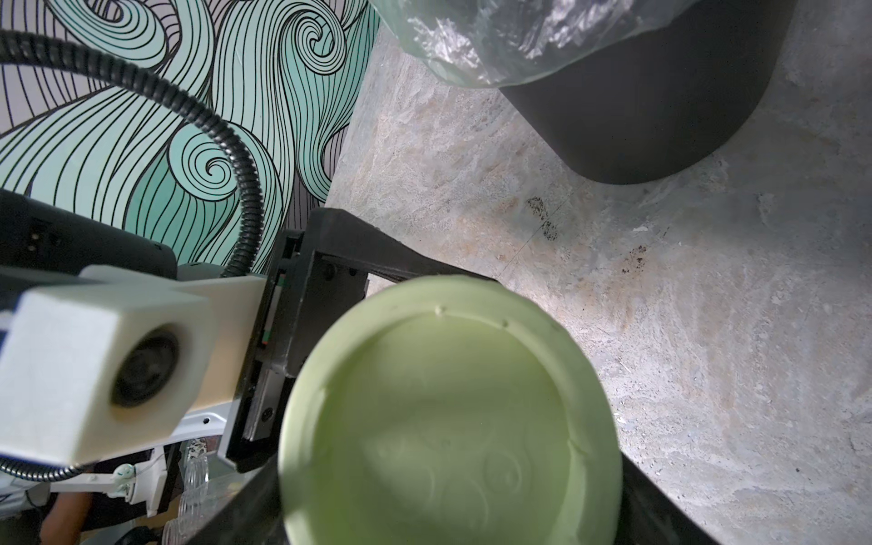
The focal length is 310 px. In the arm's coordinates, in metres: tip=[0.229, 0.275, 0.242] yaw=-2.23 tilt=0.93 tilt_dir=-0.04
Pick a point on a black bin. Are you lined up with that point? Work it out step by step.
Black bin: pixel (661, 118)
Going straight down, the gripper lands at: (446, 443)
Error right in the picture: about 0.069 m
Error up in the picture: about 0.169 m
Picture right, in the arm's axes = (cos(yaw), sin(yaw)) = (cos(-2.23), sin(-2.23)) = (-0.612, -0.790)
Picture up, in the arm's axes = (-sin(yaw), cos(yaw)) = (0.790, -0.612)
Move = error right * picture right + error up * picture up = 0.069 * (-0.612, -0.790) + 0.169 * (0.790, -0.612) = (0.091, -0.158) m
Target = tip + move = (0.229, 0.275) + (0.091, -0.158) = (0.320, 0.117) m
Distance to move = sqrt(0.091^2 + (-0.158)^2) = 0.182 m
Lined up (within 0.02 m)? 0.182 >= 0.02, so no
